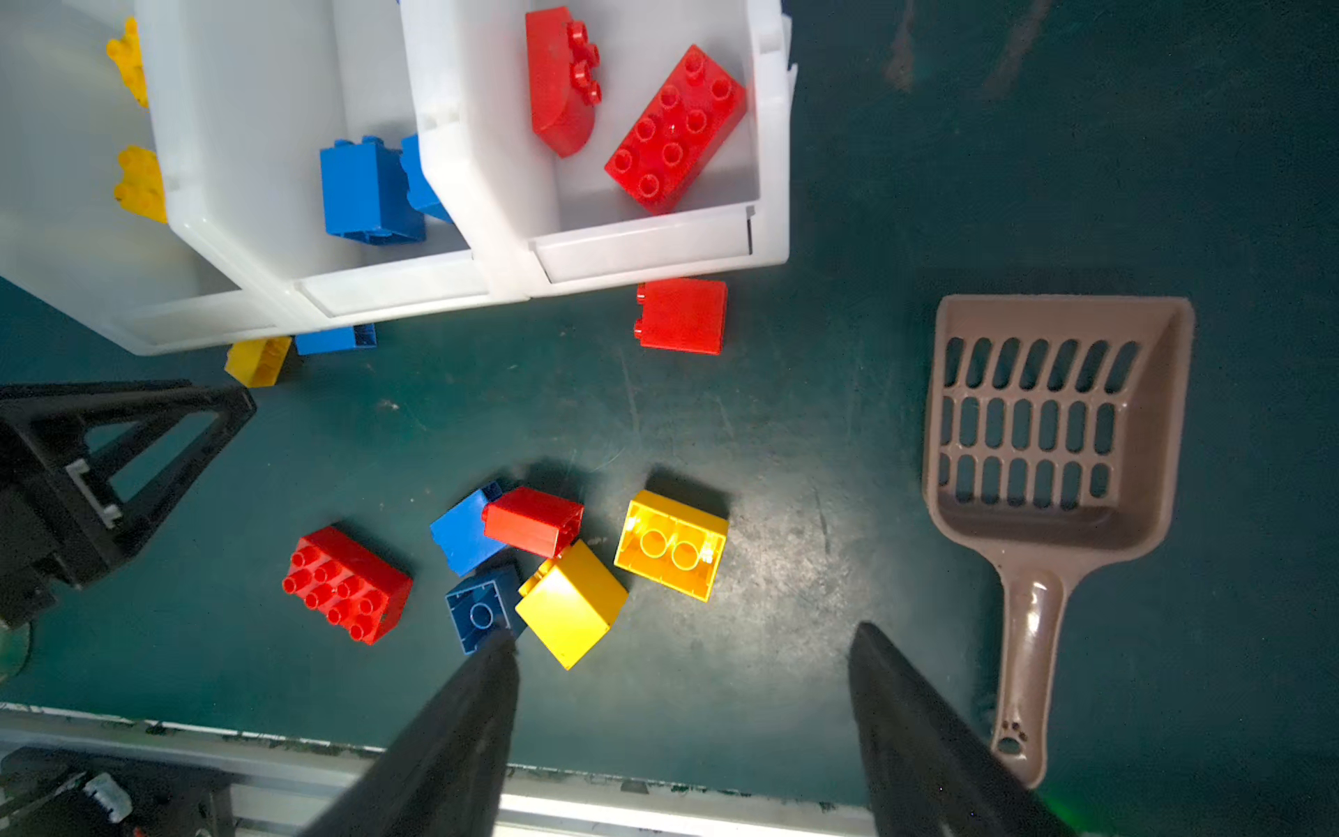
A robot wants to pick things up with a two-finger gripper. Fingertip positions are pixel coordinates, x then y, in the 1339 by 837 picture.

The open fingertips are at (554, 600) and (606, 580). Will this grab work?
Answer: No

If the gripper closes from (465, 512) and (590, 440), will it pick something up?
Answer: No

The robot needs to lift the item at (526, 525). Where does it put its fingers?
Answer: [[508, 601], [628, 536]]

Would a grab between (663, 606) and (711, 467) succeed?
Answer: Yes

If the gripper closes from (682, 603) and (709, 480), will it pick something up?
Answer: Yes

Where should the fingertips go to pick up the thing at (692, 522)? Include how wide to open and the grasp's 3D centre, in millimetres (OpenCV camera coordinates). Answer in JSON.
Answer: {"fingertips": [[660, 587], [691, 481]], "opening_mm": 55, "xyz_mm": [2, 70, 240]}

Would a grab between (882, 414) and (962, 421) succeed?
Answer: Yes

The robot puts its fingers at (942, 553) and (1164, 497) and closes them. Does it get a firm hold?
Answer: Yes

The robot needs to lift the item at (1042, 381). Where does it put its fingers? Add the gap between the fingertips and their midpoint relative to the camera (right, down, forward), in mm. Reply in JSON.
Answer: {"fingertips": [[890, 478], [970, 477]], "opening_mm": 34, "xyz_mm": [118, 39, 216]}

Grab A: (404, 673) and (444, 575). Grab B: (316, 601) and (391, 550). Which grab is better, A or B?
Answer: B

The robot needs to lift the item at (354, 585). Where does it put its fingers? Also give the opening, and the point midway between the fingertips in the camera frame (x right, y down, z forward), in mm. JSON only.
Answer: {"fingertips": [[298, 603], [359, 508]], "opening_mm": 75, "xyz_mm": [-205, 95, 282]}

